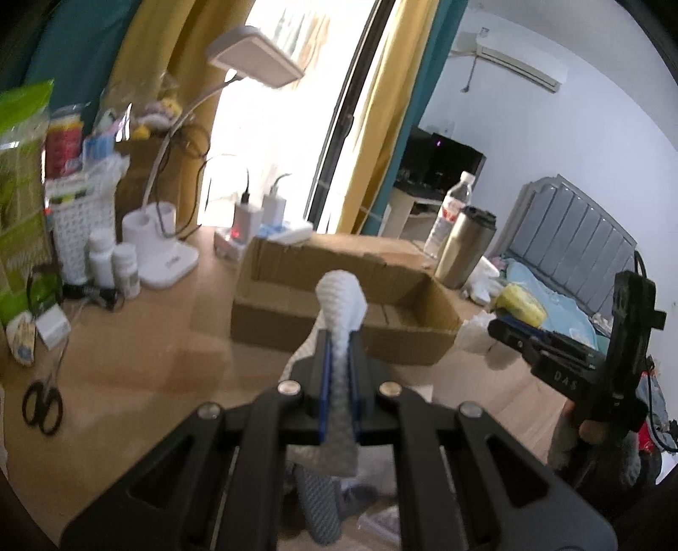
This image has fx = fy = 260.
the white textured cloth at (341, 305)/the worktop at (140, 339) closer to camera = white textured cloth
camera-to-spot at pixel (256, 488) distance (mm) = 38
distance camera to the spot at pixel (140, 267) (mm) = 271
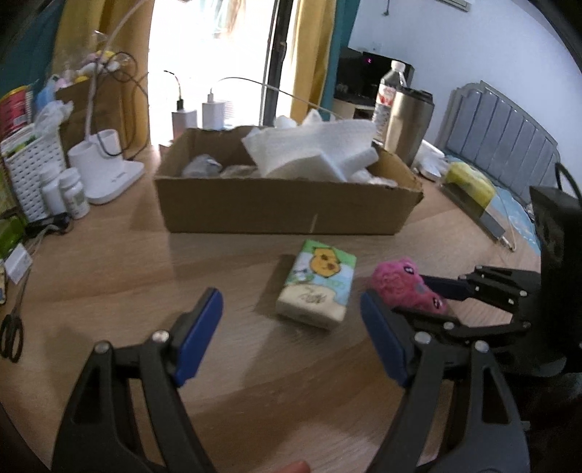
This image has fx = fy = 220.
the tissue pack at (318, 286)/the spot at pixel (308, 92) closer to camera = tissue pack at (318, 286)
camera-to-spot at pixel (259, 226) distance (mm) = 209
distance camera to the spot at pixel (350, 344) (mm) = 147
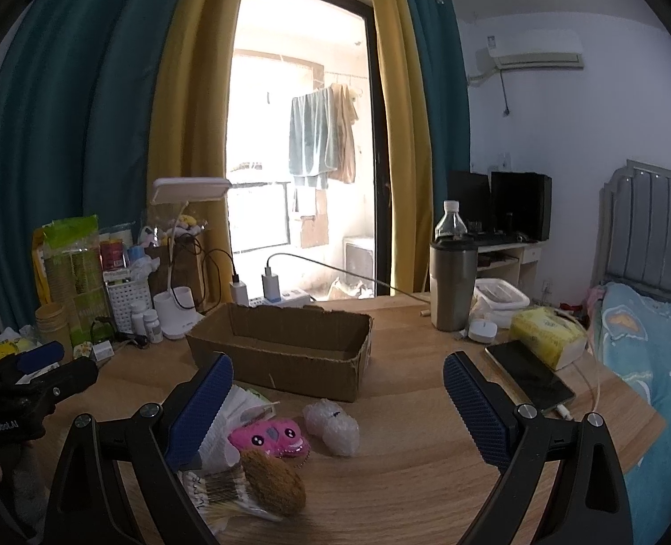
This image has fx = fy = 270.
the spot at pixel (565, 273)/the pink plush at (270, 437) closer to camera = pink plush at (270, 437)
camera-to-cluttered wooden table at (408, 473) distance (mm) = 203
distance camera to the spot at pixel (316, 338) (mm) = 434
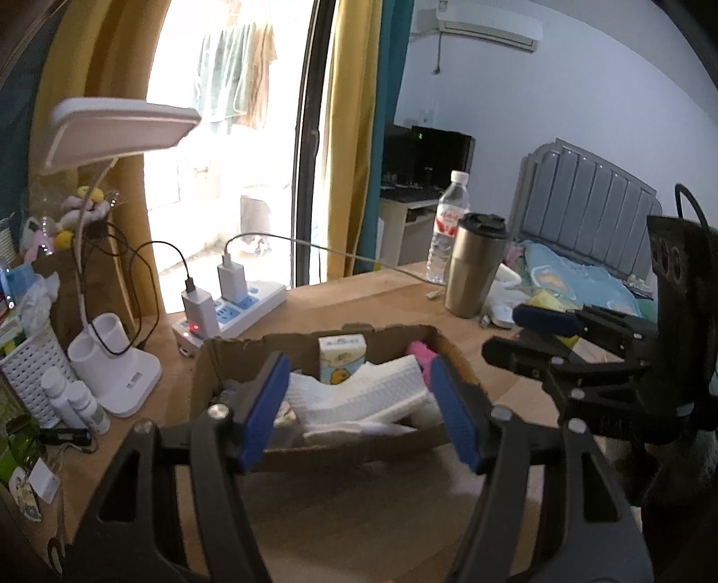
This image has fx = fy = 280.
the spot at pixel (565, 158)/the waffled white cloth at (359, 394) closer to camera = waffled white cloth at (359, 394)
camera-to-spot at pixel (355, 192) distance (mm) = 1045
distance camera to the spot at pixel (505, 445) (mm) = 63
